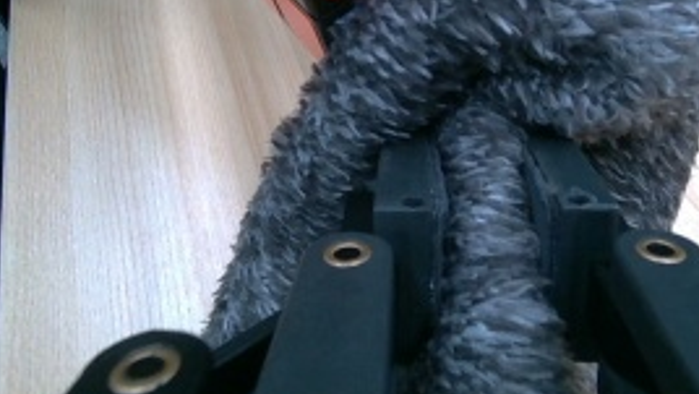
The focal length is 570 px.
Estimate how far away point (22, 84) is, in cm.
22.4
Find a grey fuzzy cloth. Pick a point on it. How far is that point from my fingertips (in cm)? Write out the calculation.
Where the fingertips would meet: pixel (468, 163), depth ≈ 11.2 cm
Grey fuzzy cloth: pixel (525, 53), depth ≈ 9.0 cm
Ahead = object depth − fingertip depth = 9.0 − 11.2 = -2.2 cm
Right of the fingertips ≈ 0.7 cm
Down from the fingertips ≈ -1.9 cm
Total distance = √(ahead² + right² + down²) = √((-2.2)² + 0.7² + (-1.9)²) = 3.0 cm
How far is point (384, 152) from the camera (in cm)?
9.2
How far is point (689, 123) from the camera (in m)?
0.100
